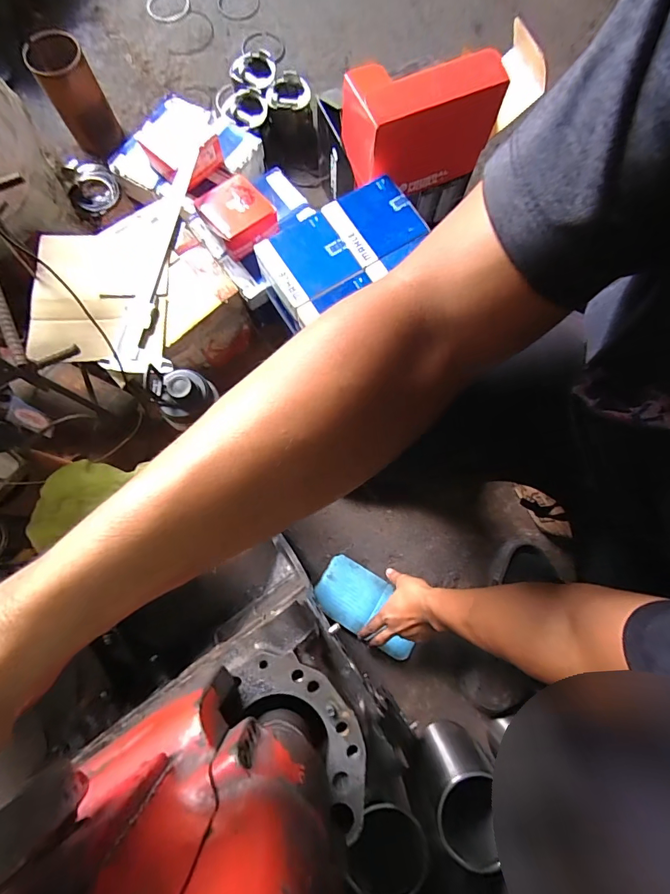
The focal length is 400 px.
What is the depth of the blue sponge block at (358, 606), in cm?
68.5
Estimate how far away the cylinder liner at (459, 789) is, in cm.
57.8
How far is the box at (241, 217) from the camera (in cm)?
70.7
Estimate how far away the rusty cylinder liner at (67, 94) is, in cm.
82.5
